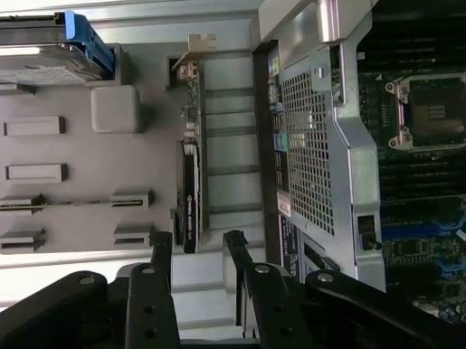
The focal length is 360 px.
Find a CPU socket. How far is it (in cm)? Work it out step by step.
Location: (435, 104)
Opposite edges: (430, 75), (434, 150)
Apparent span = √((434 - 430)² + (150 - 75)²) = 75 px
Actual span ≈ 7.5 cm
Distance from the camera = focal length × actual span / apparent span = 360 × 7.5 / 75 = 36.0 cm
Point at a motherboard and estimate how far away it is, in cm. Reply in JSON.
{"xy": [417, 66], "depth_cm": 34.9}
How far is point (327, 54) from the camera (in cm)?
21.3
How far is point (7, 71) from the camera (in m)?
0.259
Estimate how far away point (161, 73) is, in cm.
35.9
